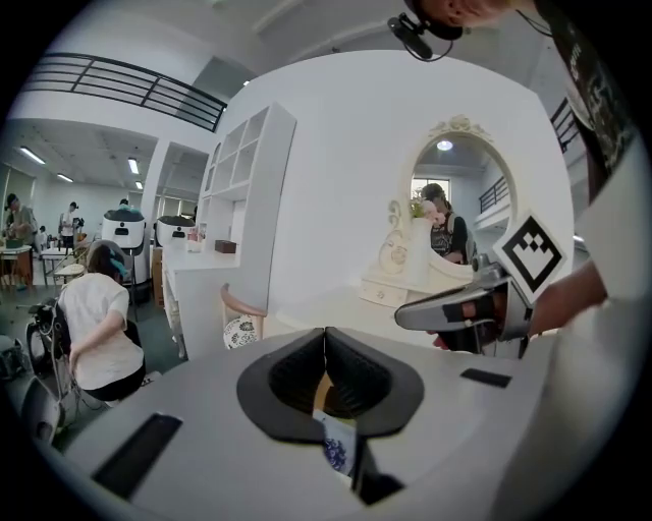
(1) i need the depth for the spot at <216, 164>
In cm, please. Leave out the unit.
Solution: 109.2
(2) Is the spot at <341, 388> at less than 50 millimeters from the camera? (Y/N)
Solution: N.
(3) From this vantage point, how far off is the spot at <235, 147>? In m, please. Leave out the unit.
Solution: 1.082
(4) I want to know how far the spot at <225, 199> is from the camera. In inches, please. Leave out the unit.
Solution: 48.7
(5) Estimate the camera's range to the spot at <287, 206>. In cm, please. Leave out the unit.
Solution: 96.5
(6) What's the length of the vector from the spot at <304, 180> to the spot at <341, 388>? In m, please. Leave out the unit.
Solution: 1.000
